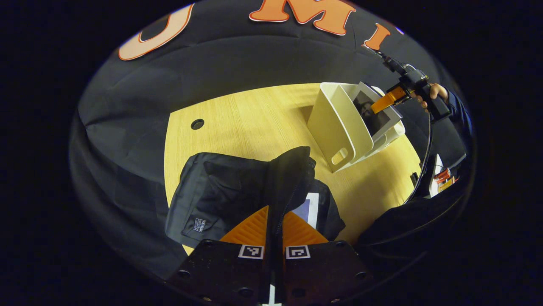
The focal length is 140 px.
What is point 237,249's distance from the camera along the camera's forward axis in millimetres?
57

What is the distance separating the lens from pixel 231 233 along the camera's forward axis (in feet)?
0.251

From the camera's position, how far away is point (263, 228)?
8.5 centimetres

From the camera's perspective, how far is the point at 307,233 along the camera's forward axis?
0.077m

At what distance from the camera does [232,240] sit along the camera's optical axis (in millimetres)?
69

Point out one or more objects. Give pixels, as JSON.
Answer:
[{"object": "black schoolbag", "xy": [237, 194]}, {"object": "wooden table", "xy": [237, 118]}, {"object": "white bookshelf", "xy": [339, 127]}]

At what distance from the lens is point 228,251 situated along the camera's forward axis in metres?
0.054

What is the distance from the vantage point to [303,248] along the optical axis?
5.7cm

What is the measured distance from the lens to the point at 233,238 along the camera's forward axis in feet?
0.237

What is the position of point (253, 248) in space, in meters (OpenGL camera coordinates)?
(-0.009, -0.059, -0.058)
